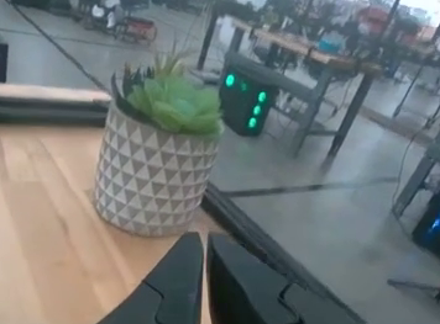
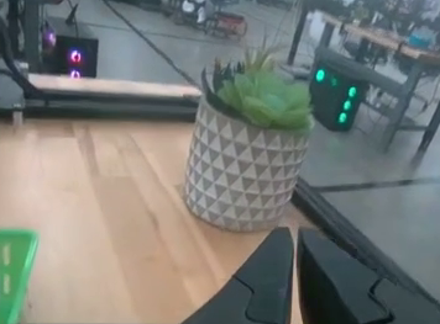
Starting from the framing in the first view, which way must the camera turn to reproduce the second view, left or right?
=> left
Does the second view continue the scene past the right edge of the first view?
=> no
